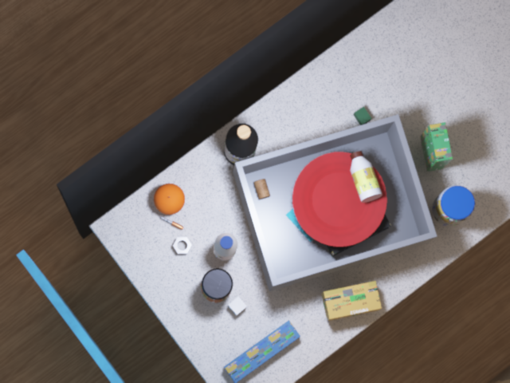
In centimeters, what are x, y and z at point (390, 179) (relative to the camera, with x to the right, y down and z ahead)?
(32.7, -3.0, 473.6)

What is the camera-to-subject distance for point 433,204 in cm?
472.0

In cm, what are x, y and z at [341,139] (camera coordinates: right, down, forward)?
(20.4, -12.3, 461.4)

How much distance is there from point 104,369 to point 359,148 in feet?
2.842

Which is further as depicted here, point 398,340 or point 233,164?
point 398,340

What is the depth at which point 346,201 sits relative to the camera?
15.193 feet

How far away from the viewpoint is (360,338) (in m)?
5.593

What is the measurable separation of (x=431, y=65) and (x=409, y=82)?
7.0cm

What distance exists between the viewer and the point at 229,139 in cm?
453.0

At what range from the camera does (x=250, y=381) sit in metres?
4.665

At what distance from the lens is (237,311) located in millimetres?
4653

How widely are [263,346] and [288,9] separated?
139.2cm

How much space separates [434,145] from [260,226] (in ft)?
1.476

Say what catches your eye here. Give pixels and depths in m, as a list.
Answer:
- block (362, 116): 4.721 m
- plate (335, 202): 4.630 m

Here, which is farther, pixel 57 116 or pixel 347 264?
pixel 57 116

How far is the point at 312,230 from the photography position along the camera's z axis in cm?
461.1

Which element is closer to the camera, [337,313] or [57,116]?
[337,313]

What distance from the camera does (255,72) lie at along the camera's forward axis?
16.117ft
